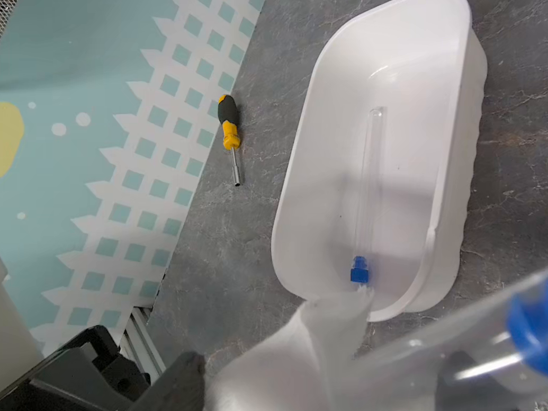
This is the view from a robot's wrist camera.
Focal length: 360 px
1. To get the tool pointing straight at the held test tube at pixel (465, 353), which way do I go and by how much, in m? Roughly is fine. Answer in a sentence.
The in-plane displacement between the gripper axis and the held test tube at pixel (465, 353) amounts to 0.03 metres right and 0.02 metres up.
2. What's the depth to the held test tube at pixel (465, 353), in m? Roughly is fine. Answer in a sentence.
The held test tube at pixel (465, 353) has a depth from the camera of 0.07 metres.
